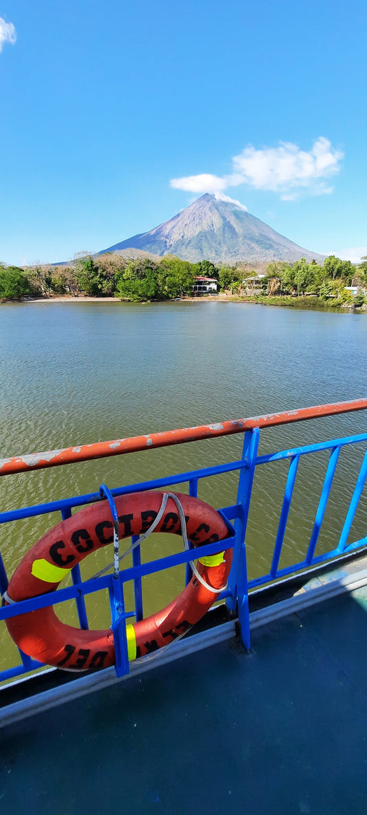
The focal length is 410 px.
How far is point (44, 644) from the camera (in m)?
1.30
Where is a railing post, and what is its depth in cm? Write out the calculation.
Position in the image: (239, 537)
Edge pixels: (244, 646), (248, 431)
Size in pixels = sqrt((248 - 244)^2 + (646 - 431)^2) = 215 px
True size ≈ 79.0 cm
Depth = focal length * true size / size in pixels = 410 * 79.0 / 215 = 150.7 cm
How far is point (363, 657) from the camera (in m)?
1.55
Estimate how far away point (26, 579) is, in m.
1.20
